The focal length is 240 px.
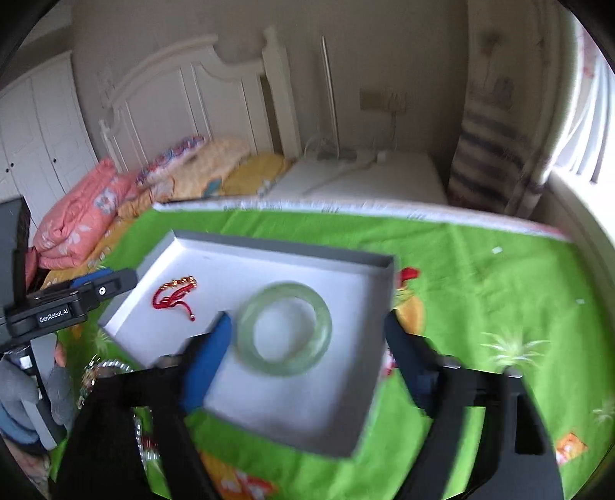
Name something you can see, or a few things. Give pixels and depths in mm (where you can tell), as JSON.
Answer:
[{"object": "jade bangle", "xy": [283, 329]}, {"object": "tray", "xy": [269, 245], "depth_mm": 250}]

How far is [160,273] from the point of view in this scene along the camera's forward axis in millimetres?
272

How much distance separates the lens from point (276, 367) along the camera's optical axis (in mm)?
163

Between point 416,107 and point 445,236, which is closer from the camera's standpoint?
point 445,236

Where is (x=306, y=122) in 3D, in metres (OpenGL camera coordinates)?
(-0.006, 0.521, -0.874)

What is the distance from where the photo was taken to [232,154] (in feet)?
2.948

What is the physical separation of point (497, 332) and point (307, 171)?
2.412 ft

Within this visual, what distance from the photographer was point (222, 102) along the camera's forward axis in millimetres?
857

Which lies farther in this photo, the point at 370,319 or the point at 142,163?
the point at 142,163

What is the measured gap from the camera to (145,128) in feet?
3.429

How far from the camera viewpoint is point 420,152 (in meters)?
0.798

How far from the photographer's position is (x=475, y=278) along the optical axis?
0.658 ft

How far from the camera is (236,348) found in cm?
18.7

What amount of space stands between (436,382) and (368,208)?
27.4cm

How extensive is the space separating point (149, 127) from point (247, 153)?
0.731 metres

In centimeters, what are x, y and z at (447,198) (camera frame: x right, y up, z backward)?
(41.5, 15.5, -60.7)

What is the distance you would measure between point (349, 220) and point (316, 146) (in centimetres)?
71.6

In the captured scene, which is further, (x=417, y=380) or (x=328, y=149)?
(x=328, y=149)
